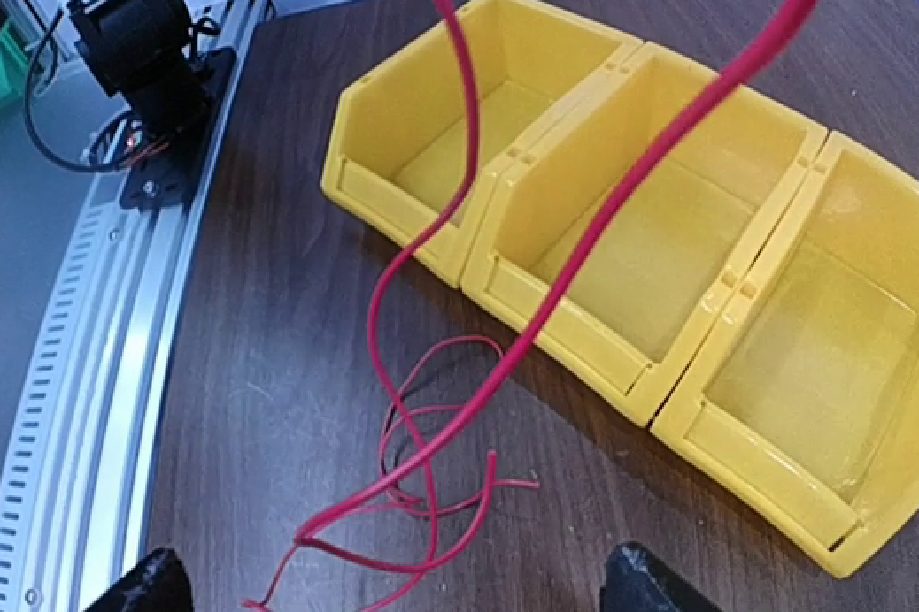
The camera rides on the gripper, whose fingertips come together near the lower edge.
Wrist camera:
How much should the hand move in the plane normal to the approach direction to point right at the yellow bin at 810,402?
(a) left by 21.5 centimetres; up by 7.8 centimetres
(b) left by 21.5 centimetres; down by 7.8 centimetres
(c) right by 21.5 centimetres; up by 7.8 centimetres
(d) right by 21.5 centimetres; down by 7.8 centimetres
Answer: d
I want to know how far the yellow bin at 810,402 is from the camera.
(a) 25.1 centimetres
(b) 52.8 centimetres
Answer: a
